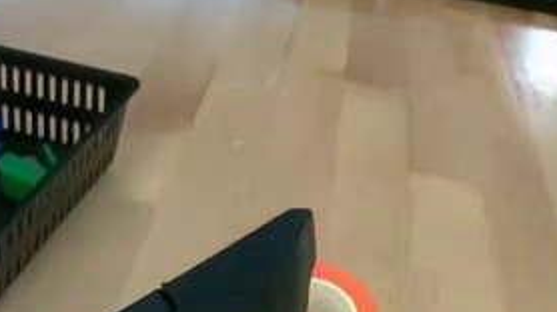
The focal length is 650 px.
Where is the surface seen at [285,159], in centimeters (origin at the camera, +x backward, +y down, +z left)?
(-41.6, 0.2, -0.6)

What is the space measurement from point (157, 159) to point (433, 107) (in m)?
0.21

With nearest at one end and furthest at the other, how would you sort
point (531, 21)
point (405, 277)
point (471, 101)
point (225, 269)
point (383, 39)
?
point (225, 269)
point (405, 277)
point (471, 101)
point (383, 39)
point (531, 21)

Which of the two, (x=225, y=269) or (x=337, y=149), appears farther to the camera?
(x=337, y=149)

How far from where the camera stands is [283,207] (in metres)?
0.38

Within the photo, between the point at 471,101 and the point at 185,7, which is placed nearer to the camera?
the point at 471,101

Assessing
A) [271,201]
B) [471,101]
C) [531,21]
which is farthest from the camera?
[531,21]

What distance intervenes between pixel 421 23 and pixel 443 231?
0.28m

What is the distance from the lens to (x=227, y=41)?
0.52m

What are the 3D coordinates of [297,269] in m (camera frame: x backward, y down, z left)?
(-0.095, 0.016, -0.003)

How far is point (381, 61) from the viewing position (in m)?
0.53

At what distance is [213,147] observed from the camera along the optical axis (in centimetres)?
41.9

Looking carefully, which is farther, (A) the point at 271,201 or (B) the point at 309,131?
(B) the point at 309,131

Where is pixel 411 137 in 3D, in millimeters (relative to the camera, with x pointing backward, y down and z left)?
(-446, -13, -94)

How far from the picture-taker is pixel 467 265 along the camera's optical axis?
0.35m

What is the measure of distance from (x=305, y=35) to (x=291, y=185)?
0.20 meters

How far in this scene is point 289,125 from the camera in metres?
0.44

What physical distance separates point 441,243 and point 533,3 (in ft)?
1.28

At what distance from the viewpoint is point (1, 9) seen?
0.53 meters

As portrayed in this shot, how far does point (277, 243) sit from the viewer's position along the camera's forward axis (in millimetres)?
92

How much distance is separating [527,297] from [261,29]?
31.3 cm

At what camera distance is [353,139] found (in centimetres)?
43.8

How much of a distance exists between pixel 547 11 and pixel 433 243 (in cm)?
40.3
